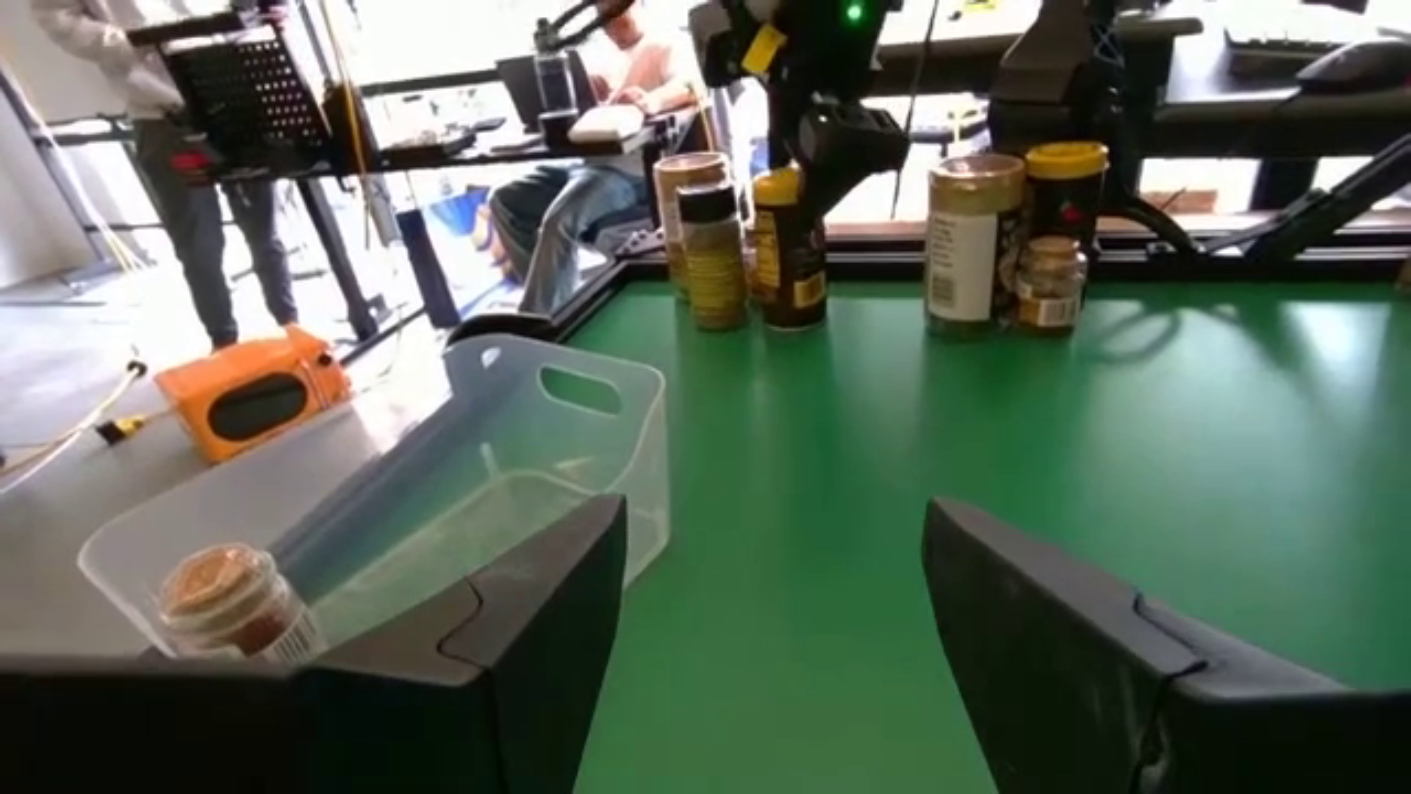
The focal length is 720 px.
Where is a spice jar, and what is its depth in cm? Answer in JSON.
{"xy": [237, 616], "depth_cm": 25.9}
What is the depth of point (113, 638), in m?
1.52
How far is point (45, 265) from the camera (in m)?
3.52
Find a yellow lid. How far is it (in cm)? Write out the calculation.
Location: (1074, 157)
Edges: (1026, 161), (1107, 161)
Span in the image = 1107 - 1026 = 81 px
Physical span ≈ 4.8 cm
Depth = focal length · physical span / span in the image = 720 · 4.8 / 81 = 42.7 cm
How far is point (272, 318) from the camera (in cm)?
283.3
